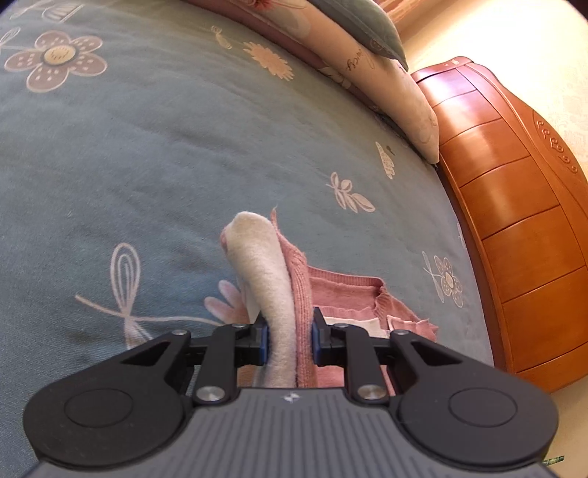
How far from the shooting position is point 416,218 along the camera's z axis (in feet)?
2.13

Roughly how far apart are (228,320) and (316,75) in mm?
742

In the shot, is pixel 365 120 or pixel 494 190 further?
pixel 494 190

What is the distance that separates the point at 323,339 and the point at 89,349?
0.17 meters

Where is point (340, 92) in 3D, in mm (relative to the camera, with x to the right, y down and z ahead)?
(149, -480, 734)

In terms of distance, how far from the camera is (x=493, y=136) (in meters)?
0.91

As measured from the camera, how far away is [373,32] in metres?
0.62

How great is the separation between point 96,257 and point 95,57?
12.12 inches

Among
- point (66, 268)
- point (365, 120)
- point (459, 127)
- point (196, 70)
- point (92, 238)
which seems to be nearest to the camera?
point (66, 268)

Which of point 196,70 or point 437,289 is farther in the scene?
point 437,289

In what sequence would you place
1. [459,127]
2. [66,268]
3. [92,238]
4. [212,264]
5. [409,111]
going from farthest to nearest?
[459,127]
[409,111]
[212,264]
[92,238]
[66,268]

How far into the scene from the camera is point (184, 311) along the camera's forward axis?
0.721 ft

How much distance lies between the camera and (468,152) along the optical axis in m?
0.99

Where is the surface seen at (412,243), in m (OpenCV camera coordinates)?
(0.271, -0.012, 0.571)

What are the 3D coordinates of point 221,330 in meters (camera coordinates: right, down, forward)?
(-0.027, 0.032, 0.101)

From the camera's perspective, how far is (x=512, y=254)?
758 millimetres

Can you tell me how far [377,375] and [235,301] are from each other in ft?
0.68

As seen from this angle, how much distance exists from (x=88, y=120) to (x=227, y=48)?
37.4 centimetres

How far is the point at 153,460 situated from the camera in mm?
37

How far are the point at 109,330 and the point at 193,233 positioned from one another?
12.4cm

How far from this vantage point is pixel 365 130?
27.60 inches

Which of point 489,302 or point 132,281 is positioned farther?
point 489,302

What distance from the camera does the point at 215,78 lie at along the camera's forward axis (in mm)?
380
